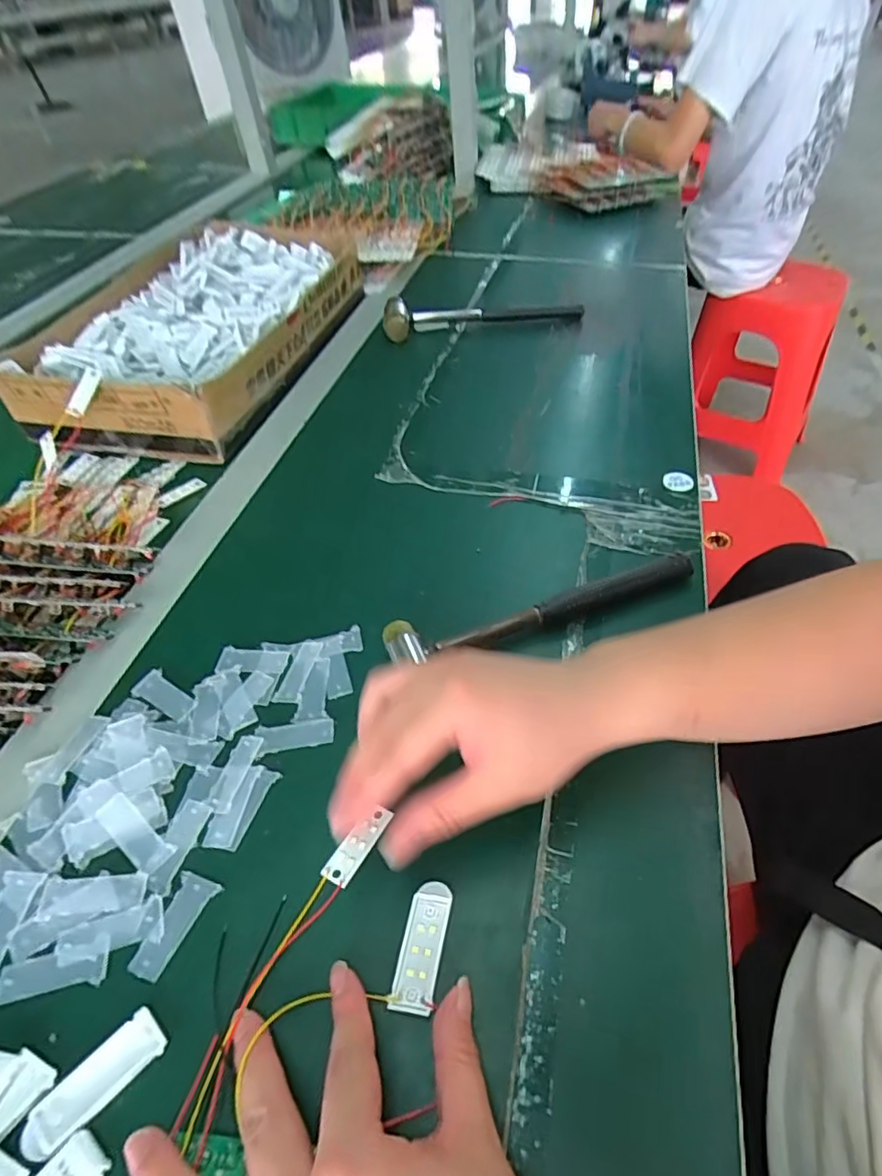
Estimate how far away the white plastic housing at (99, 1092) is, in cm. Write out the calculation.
Opposite edges: (20, 1153), (158, 1023)
Actual size parallel to the image plane ~ 8.3 cm
Size in pixels = sqrt((158 - 20)**2 + (1153 - 1023)**2) = 190 px
Focal length ~ 570 px
Distance from the camera = focal length * actual size / size in pixels = 570 * 8.3 / 190 = 24.9 cm
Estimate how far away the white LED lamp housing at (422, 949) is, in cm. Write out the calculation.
Opposite edges: (433, 881), (408, 1014)
Actual size parallel to the image plane ~ 6.7 cm
Size in pixels = sqrt((433 - 408)**2 + (1014 - 881)**2) = 135 px
Distance from the camera = focal length * actual size / size in pixels = 570 * 6.7 / 135 = 28.3 cm
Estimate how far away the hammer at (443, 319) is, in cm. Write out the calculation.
Opposite edges: (382, 319), (581, 319)
Actual size parallel to the image plane ~ 25.3 cm
Size in pixels = 581 - 382 = 199 px
Distance from the camera = focal length * actual size / size in pixels = 570 * 25.3 / 199 = 72.5 cm
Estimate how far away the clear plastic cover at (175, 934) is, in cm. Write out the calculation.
Opposite edges: (204, 878), (135, 976)
Actual size parallel to the image plane ~ 6.1 cm
Size in pixels = sqrt((204 - 135)**2 + (976 - 878)**2) = 120 px
Distance from the camera = focal length * actual size / size in pixels = 570 * 6.1 / 120 = 29.0 cm
